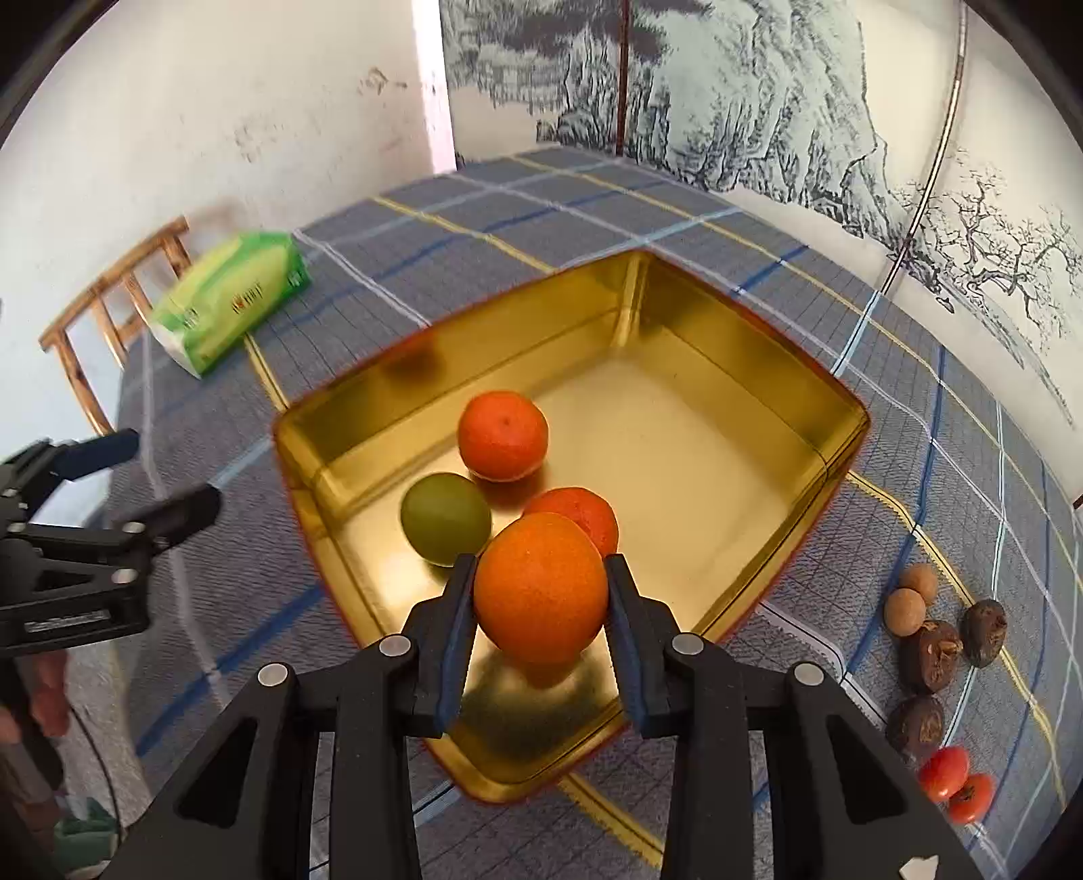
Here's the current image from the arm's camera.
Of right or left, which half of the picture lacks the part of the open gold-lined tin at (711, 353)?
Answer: left
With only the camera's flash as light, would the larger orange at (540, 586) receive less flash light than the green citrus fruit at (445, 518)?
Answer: no
